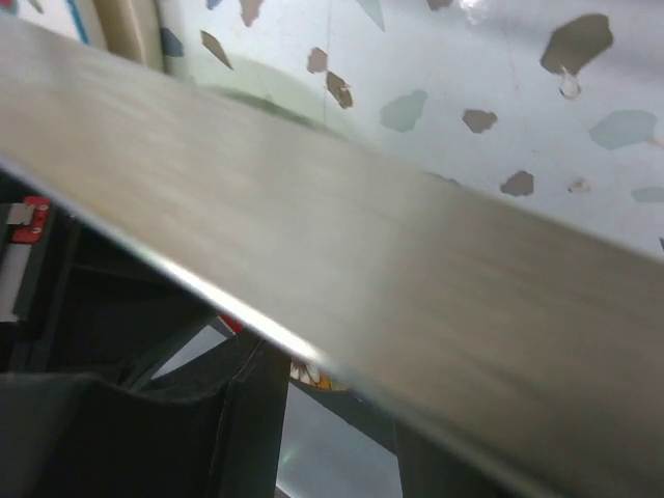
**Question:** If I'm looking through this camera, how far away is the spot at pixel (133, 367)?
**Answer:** approx. 14.8 centimeters

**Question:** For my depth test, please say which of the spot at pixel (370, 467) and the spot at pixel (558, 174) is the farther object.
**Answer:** the spot at pixel (370, 467)

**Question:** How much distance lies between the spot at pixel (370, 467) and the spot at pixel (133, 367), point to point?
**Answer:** approx. 29.2 centimeters

